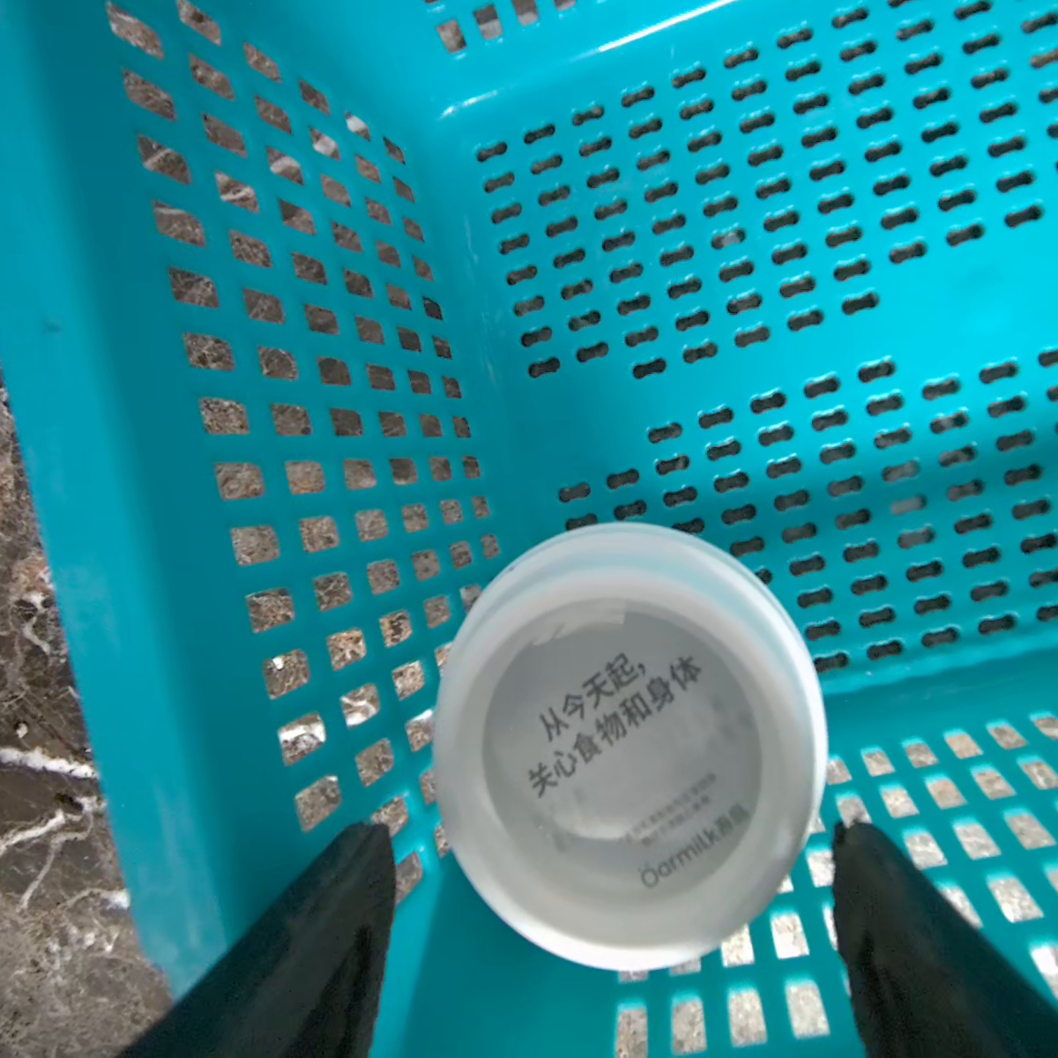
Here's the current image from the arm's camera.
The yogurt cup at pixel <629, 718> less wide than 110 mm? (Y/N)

Y

